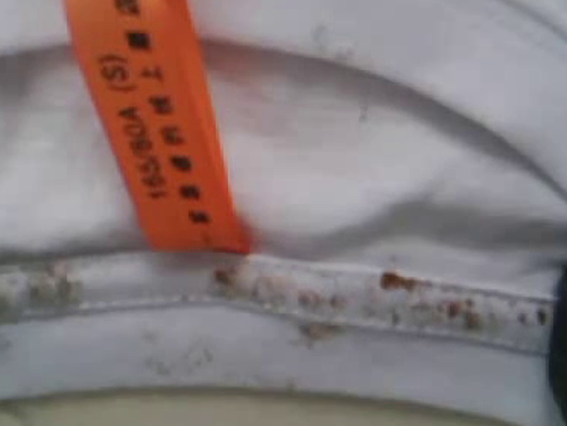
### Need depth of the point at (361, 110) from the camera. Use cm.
10.7 cm

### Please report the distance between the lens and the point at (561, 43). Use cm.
10.5 cm

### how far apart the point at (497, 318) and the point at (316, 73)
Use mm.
49 mm

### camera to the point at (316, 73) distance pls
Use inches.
4.1 in

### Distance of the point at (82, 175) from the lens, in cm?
10.8 cm

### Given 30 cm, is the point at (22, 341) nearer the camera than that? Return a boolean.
True

